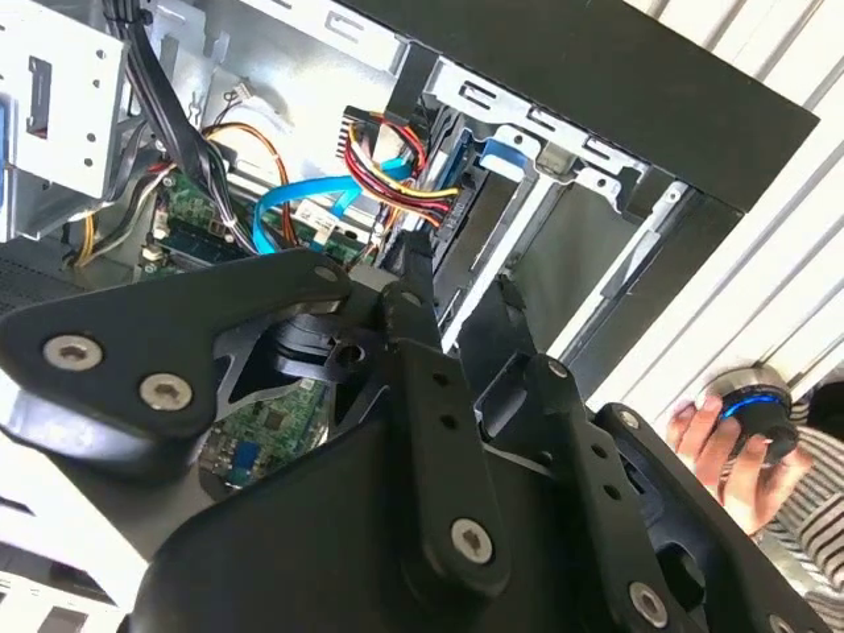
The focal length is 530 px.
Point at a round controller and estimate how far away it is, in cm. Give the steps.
Pixel: (754, 394)
Opposite edges: (735, 371), (777, 460)
Size in the image = √((777 - 735)² + (460 - 371)²) = 98 px
Physical size ≈ 7.6 cm
Distance from the camera = focal length × physical size / size in the image = 530 × 7.6 / 98 = 41.1 cm
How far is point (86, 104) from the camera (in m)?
0.184
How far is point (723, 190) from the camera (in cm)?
17.8
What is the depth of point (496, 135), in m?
0.186
